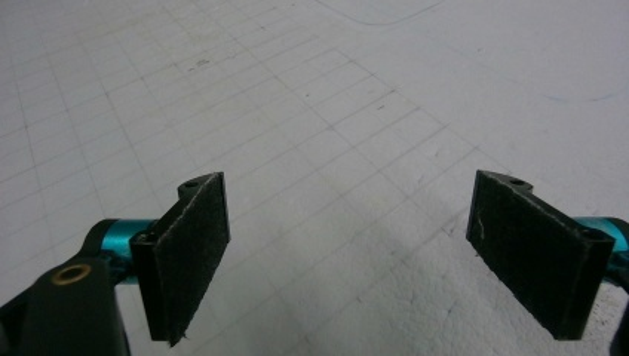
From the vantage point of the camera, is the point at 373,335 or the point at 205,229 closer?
the point at 205,229

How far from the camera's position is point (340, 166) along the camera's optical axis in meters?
0.161

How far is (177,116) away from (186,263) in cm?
14.0

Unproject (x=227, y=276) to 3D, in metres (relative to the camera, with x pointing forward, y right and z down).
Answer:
(0.131, -0.035, 0.040)

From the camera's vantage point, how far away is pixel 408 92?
19.0cm

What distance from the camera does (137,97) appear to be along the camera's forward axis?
0.205 meters

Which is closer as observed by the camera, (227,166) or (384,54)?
(227,166)

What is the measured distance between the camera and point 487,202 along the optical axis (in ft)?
0.300

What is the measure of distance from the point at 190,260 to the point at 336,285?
0.066 m

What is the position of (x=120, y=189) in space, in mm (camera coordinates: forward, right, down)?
(162, -97, 6)

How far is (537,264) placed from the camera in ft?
0.242

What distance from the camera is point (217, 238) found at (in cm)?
9.6

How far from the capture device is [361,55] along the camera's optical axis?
8.47 inches

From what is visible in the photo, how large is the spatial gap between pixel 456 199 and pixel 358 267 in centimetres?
5.5

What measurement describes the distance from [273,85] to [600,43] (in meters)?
0.210

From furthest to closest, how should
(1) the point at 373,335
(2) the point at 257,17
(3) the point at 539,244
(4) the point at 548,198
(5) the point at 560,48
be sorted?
1. (2) the point at 257,17
2. (5) the point at 560,48
3. (4) the point at 548,198
4. (1) the point at 373,335
5. (3) the point at 539,244

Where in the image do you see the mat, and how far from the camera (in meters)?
(312, 126), 0.178 meters

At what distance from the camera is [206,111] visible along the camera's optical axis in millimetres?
192
